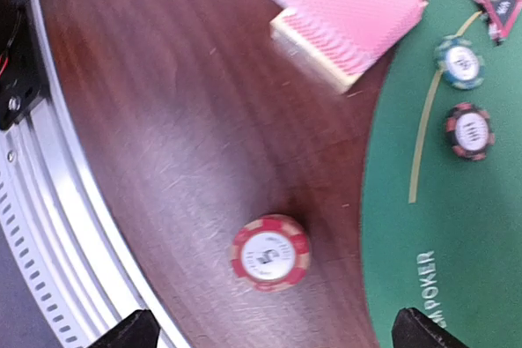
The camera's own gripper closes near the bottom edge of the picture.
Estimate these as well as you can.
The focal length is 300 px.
Where does the pink-backed playing card at (353,9) sit relative to the end effector, in its frame, along all three axes? Roughly 0.047m right, 0.114m up and 0.120m forward.
how far forward must the claw go to be level with the red chip at (271,247) It's 0.059m.
